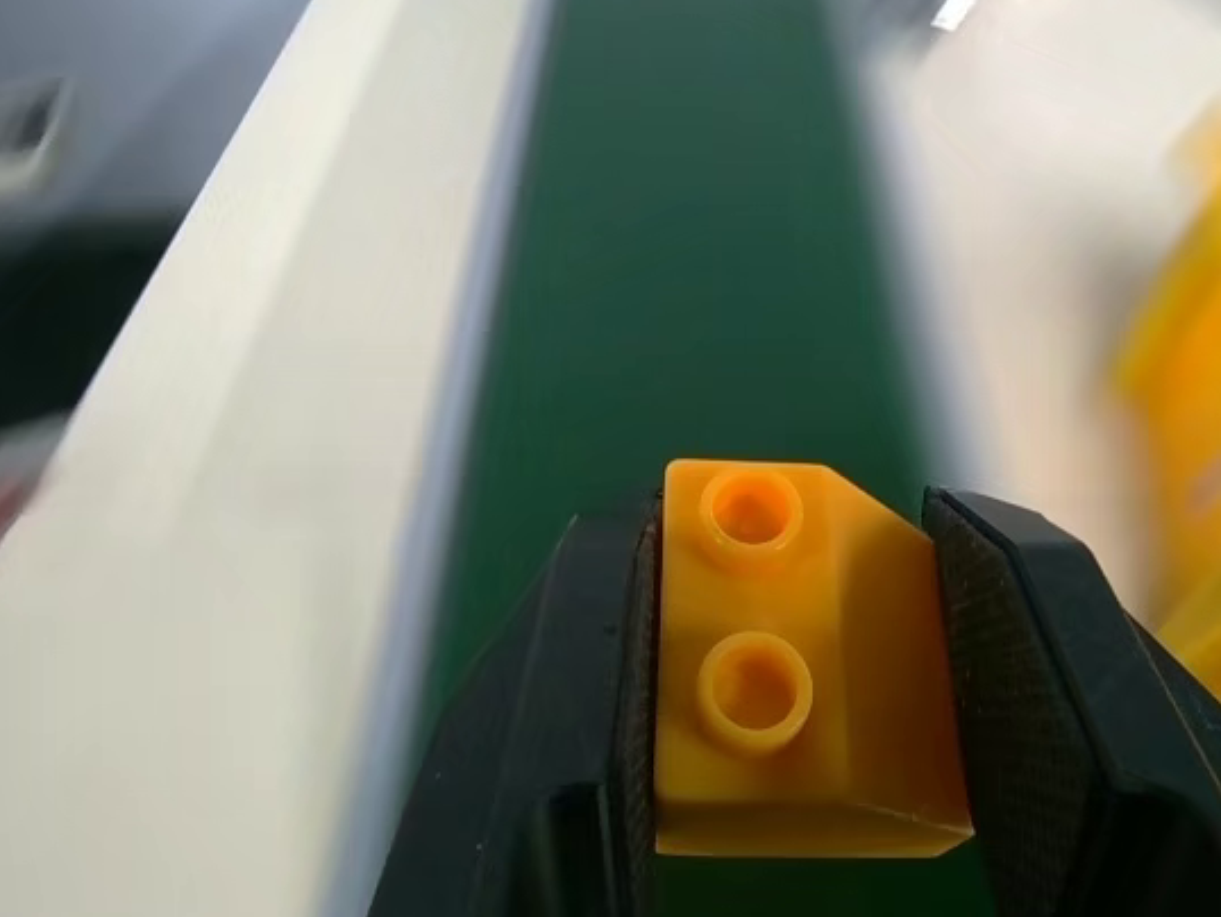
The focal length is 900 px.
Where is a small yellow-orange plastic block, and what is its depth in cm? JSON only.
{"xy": [804, 682], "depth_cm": 8.1}
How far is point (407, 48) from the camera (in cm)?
37.8
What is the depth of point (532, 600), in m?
0.076
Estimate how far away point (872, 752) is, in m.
0.082
